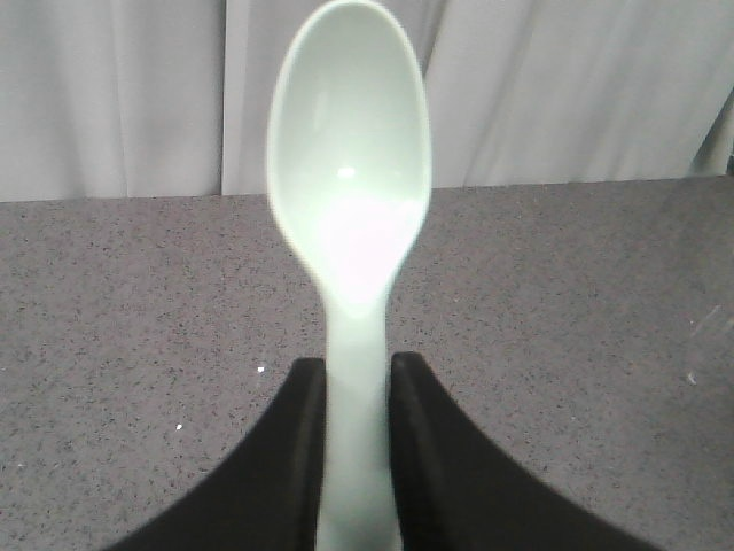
Determine whether the spot at [375, 169] or the spot at [499, 497] is closer to the camera.
Answer:
spot at [499, 497]
How far from the camera would you say the spot at [446, 251] is in centimeters? Roughly is fine. Number only.
Answer:
66
Which is closer to where the photo was taken from, the spot at [537, 142] or the spot at [48, 136]?
Answer:
spot at [48, 136]
